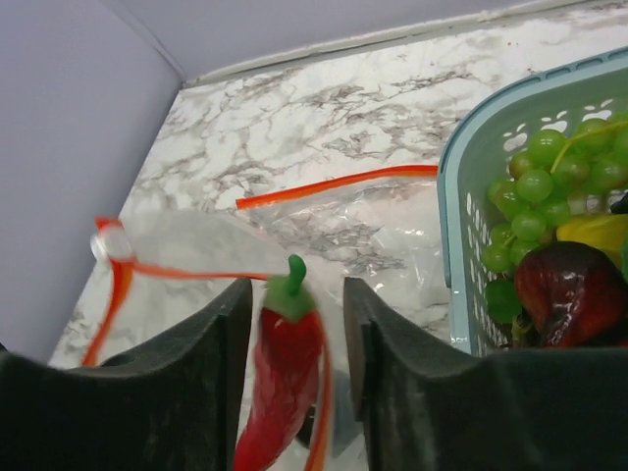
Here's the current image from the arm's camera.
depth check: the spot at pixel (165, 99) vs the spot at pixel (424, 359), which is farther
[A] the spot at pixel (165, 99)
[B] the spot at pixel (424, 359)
A
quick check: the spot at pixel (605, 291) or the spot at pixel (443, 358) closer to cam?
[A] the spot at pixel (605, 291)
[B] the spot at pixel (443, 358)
B
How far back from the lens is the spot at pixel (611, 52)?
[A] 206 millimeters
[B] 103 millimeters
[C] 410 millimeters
A
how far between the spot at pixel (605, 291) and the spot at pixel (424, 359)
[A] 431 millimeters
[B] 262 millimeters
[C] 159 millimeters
C
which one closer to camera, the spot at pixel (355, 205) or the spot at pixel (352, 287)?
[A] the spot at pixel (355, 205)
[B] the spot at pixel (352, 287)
B
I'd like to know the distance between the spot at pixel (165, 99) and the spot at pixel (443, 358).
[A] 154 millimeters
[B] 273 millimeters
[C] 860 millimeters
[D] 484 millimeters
C
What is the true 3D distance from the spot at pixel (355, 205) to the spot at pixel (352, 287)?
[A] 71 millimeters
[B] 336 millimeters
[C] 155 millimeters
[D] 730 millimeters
B
